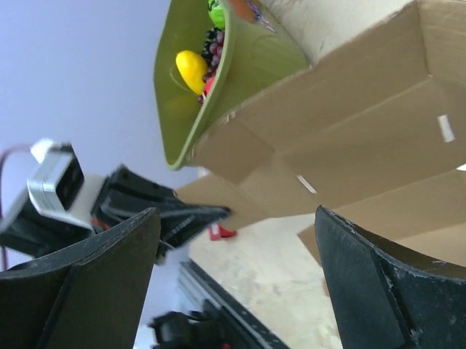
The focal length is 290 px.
Along the approach axis only, how far from the fingertips to the box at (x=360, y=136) in m? Just the number. 0.064
How far to the side of the end effector does the box lie in m? Just the number. Positive means right. 0.083
